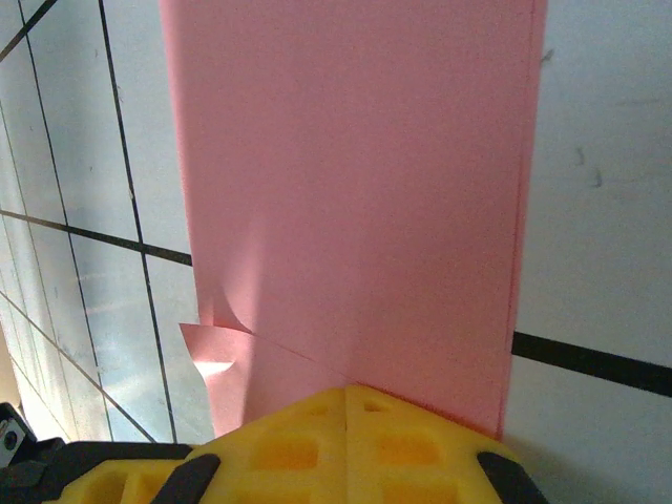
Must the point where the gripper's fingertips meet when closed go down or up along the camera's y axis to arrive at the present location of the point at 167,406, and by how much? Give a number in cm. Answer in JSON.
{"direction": "down", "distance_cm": 3.0}

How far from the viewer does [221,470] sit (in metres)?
0.060

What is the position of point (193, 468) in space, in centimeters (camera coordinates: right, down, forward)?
(-2.1, 3.1, 6.1)

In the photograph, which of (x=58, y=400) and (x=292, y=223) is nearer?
(x=292, y=223)

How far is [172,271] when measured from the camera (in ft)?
0.475

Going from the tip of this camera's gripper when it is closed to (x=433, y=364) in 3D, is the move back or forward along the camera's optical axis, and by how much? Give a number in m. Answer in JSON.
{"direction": "back", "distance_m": 0.017}

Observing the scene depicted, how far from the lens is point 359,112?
7.5 cm

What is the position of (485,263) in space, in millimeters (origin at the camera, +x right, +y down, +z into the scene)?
(24, 1, 65)

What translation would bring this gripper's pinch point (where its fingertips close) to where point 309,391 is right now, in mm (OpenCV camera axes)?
(-9, -1, 10)

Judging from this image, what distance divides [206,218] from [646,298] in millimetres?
104

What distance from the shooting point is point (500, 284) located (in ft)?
0.210

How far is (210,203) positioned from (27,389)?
1.763 feet

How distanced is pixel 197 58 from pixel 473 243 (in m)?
0.086

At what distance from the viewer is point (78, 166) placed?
19.3 cm

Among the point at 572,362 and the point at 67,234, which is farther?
the point at 67,234

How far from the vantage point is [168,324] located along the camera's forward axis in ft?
0.518

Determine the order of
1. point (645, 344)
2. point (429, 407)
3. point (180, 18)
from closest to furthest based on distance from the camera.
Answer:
point (645, 344), point (429, 407), point (180, 18)

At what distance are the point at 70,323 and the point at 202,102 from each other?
0.751 feet

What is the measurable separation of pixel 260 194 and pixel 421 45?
5.1 cm

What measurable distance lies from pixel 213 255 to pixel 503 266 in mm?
85

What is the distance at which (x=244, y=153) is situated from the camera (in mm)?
101

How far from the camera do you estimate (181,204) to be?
130mm

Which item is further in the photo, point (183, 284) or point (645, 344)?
point (183, 284)

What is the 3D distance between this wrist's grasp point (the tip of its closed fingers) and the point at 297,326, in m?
0.022

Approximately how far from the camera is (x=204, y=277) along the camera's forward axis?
12.8 cm

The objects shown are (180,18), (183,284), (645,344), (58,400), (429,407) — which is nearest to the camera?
(645,344)

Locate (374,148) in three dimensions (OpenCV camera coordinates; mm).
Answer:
(7, -19, 75)
